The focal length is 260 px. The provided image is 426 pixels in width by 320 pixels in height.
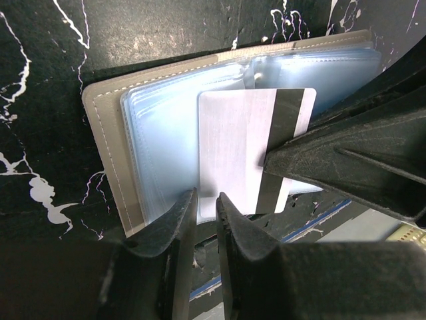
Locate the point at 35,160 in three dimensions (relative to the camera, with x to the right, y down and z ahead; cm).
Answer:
(-6.6, -0.1, 9.8)

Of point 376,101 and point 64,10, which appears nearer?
point 64,10

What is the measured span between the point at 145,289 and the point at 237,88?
0.096m

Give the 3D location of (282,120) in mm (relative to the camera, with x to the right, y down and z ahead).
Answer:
(36, -20, 128)

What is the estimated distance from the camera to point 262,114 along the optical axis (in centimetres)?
12.6

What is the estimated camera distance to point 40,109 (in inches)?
3.55

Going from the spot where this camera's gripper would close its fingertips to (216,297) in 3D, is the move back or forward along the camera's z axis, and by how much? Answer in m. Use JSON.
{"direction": "forward", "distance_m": 0.120}

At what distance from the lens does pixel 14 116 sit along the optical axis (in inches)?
3.43

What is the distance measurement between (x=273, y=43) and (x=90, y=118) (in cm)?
9.3

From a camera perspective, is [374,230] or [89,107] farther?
[374,230]

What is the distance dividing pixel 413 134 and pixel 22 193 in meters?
0.165

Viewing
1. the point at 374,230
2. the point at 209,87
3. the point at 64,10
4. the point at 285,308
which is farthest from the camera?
the point at 374,230

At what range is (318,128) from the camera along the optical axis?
128mm

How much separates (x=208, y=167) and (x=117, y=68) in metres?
0.066

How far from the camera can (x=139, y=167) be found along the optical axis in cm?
11.8

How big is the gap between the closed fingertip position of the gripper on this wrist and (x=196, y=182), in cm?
1.1

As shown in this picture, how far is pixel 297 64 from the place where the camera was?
128 millimetres

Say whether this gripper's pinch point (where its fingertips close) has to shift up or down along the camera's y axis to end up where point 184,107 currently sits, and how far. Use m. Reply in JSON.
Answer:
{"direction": "up", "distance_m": 0.043}

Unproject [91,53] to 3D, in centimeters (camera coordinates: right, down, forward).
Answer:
(-4.0, -3.7, 8.9)

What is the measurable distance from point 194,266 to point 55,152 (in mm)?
152

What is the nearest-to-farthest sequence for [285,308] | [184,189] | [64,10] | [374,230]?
[285,308] < [64,10] < [184,189] < [374,230]

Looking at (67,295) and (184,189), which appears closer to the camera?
(67,295)

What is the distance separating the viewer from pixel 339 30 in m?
0.151

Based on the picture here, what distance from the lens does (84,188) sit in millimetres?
117

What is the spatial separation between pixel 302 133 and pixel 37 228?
5.19 inches

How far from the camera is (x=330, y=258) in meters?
0.032

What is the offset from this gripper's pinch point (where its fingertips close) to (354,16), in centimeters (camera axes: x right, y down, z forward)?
(8.8, -10.4, 0.2)
